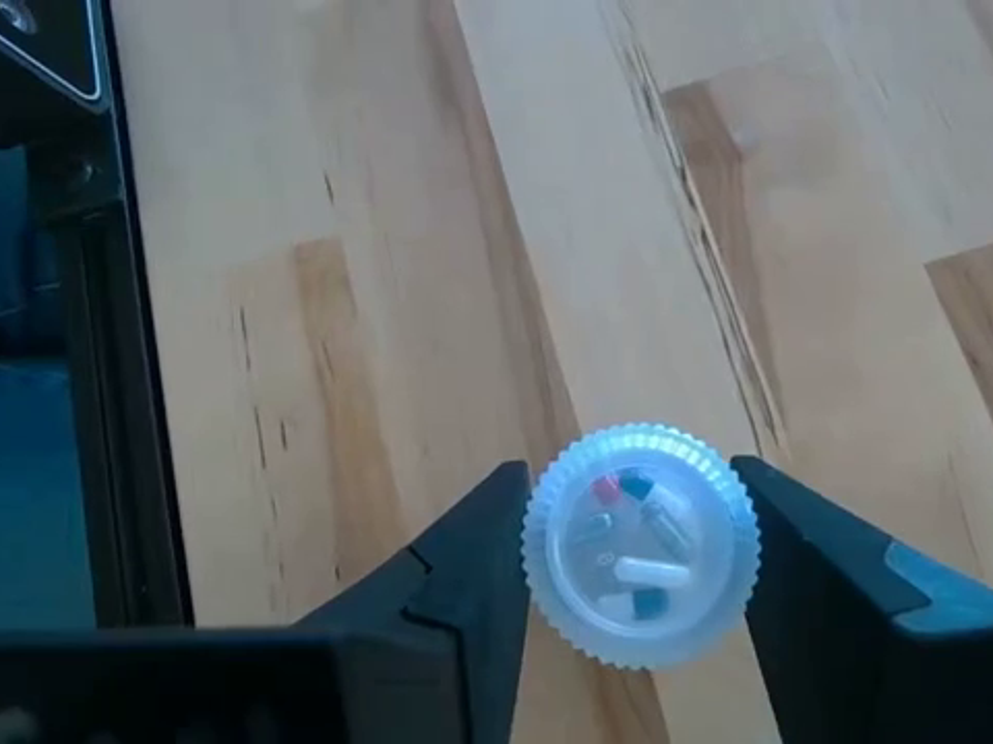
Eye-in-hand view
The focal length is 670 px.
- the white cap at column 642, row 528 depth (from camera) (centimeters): 9.0
